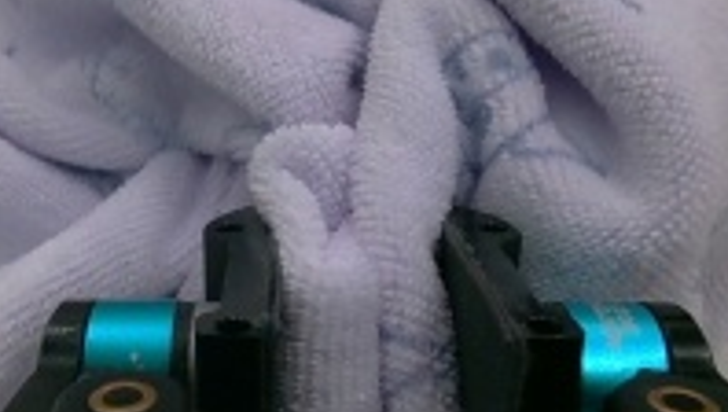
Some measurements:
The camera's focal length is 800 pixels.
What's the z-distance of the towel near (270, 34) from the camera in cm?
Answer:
11.3 centimeters
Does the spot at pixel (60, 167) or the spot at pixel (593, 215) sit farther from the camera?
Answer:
the spot at pixel (60, 167)
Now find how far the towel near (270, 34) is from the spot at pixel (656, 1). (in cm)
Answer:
5.1 centimeters
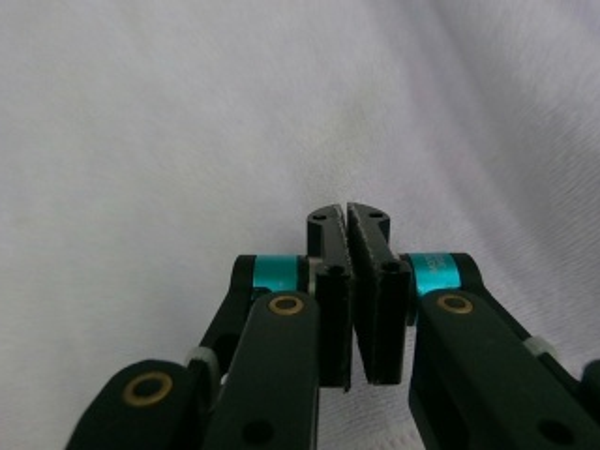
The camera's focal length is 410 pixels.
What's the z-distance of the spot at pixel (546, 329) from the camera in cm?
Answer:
13.4 centimeters
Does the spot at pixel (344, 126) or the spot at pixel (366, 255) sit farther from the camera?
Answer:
the spot at pixel (344, 126)
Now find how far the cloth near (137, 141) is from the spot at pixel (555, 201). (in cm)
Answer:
16.6 centimeters
